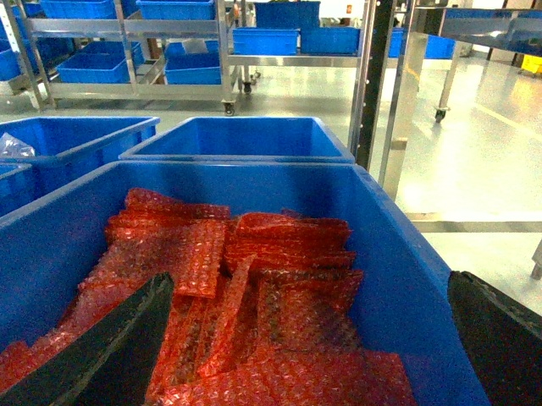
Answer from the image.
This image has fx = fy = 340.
the red bubble wrap at <217, 363> sideways correction	52 mm left
claw tip to the large blue bin at <53, 240> distance	316 mm
the red bubble wrap at <217, 363> depth	239 mm
